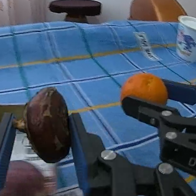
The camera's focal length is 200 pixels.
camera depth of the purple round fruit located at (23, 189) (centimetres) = 13.1
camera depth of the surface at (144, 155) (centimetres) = 23.1
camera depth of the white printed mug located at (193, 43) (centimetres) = 44.1
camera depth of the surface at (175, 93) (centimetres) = 18.8
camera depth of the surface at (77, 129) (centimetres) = 10.1
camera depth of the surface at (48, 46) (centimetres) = 39.4
